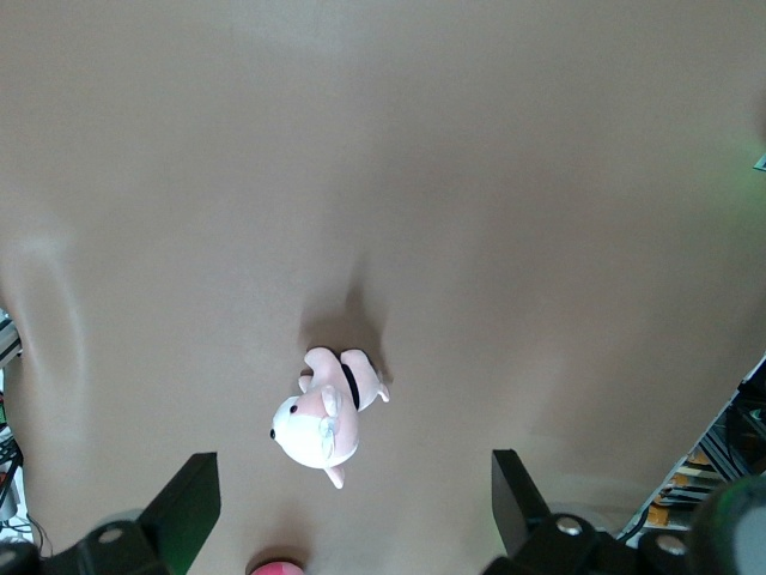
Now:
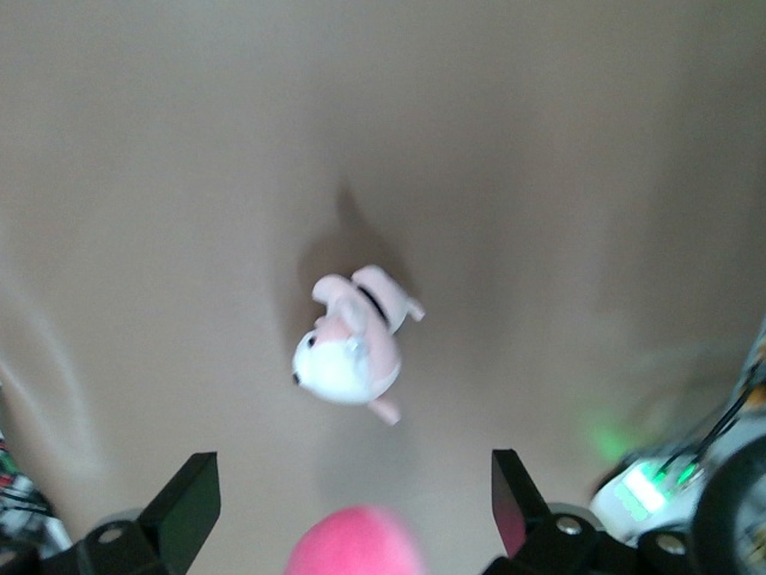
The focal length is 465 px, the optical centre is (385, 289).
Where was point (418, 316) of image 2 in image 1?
[382, 401]
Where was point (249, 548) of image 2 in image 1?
hidden
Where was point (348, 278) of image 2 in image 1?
[337, 356]
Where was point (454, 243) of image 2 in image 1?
[432, 350]
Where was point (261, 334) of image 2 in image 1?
[251, 374]
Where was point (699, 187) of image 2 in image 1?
[643, 363]
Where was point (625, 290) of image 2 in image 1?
[561, 422]
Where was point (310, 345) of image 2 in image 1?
[291, 411]
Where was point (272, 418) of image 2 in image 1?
[236, 439]
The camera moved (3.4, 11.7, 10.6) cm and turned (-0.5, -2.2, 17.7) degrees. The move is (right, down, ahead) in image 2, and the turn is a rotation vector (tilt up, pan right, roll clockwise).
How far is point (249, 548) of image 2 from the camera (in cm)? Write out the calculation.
In image 1: hidden, so can't triangulate
Estimated depth: about 81.2 cm
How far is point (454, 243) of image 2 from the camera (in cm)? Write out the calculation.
In image 1: (432, 350)
Lens distortion: small
Corrected for the turn = (432, 350) rotated by (0.5, 2.2, -17.7) degrees = (466, 326)
Shift in y = 326 - 243 = 83 px
Pixels from centre = 326 - 289 = 37 px
Depth = (focal length * move down - pixels from centre * move ahead) / shift = (465 * 11.7 - 37 * 10.6) / 83 = (5440.5 - 392.2) / 83 = 5048.3 / 83 = 60.8 cm
